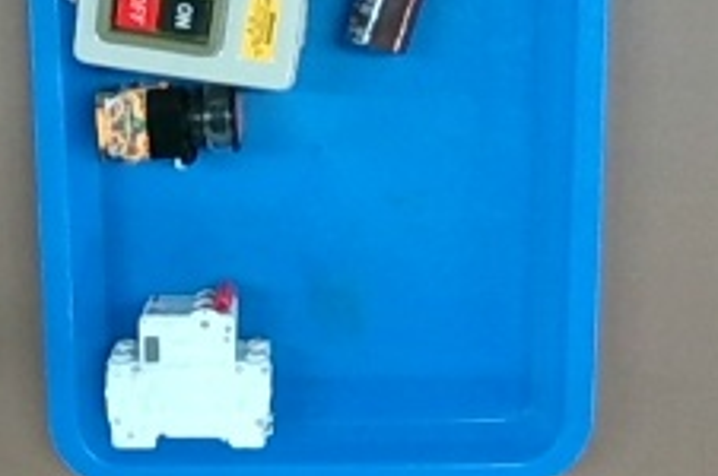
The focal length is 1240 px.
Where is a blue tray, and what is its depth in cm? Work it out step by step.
Pixel: (398, 223)
Edges: (36, 139), (602, 139)
Size in pixels = 602 - 36 = 566 px
Physical size: about 26.2 cm
Distance from the camera = focal length * physical size / size in pixels = 1240 * 26.2 / 566 = 57.4 cm
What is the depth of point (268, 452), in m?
0.60
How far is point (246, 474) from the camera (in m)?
0.60
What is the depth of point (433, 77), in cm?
59.5
